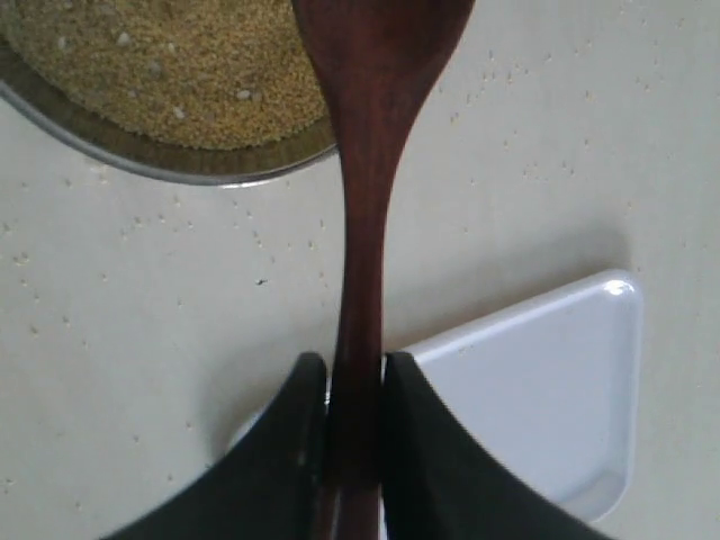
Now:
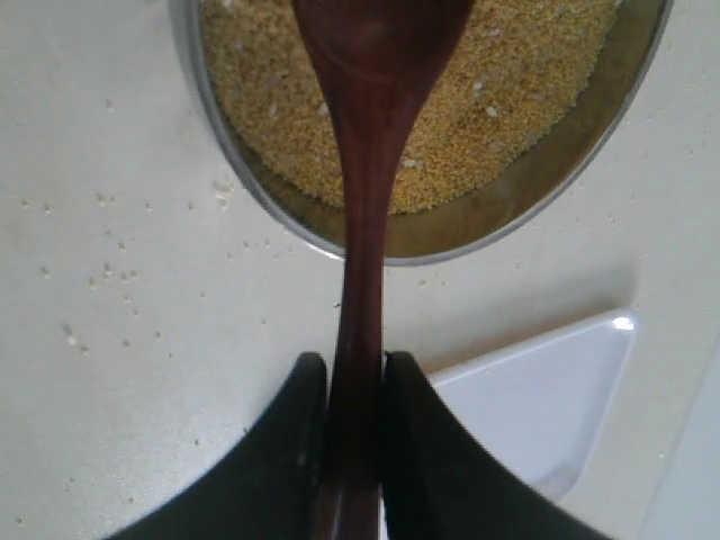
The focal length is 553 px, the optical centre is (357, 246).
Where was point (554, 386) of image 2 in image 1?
[559, 367]
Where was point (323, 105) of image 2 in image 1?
[121, 37]
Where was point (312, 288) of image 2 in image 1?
[226, 264]
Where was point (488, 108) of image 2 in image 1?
hidden
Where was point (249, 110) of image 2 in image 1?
[38, 46]
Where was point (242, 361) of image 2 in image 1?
[167, 347]
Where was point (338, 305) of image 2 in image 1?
[262, 281]
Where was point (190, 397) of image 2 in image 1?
[118, 388]
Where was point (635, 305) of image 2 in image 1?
[635, 268]
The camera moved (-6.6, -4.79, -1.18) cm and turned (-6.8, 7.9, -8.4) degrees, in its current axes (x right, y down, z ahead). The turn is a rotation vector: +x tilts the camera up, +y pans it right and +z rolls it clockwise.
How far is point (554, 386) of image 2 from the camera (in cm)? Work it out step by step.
Same point in image 1: (559, 367)
Lens distortion: small
With the camera's turn undone = (559, 367) rotated by (6.8, -7.9, 8.4) degrees = (459, 318)
Parallax in x = 459 - 554 = -95 px
Pixels from centre = 459 - 357 = 102 px
Depth = (focal length * move right - pixels from centre * move ahead) / parallax = (553 * (-6.6) - 102 * (-1.18)) / (-95) = (-3649.8 - (-120.36)) / (-95) = -3529.44 / (-95) = 37.2 cm
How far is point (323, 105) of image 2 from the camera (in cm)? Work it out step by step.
Same point in image 1: (121, 37)
Lens distortion: small
With the camera's turn undone = (121, 37) rotated by (6.8, -7.9, 8.4) degrees = (51, -104)
Parallax in x = 51 - 323 = -272 px
Pixels from centre = 51 - 357 = -306 px
Depth = (focal length * move right - pixels from centre * move ahead) / parallax = (553 * (-6.6) - (-306) * (-1.18)) / (-272) = (-3649.8 - 361.08) / (-272) = -4010.88 / (-272) = 14.7 cm
